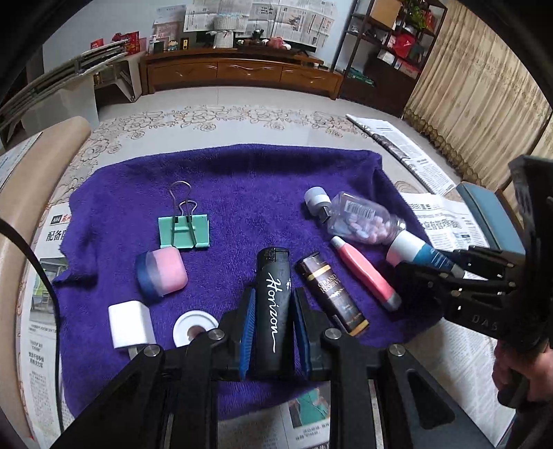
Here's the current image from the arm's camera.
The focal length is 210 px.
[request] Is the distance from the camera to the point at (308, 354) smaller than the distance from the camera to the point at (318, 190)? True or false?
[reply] True.
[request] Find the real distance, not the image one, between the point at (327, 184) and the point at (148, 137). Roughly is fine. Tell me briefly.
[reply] It comes to 0.26 meters.
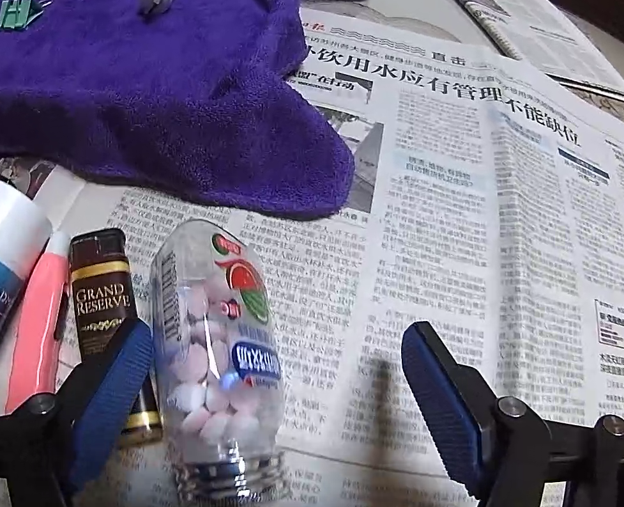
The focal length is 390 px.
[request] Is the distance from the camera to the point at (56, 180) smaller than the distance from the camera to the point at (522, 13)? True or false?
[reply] True.
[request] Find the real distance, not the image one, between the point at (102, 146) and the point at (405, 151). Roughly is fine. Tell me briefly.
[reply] It comes to 0.14 meters.
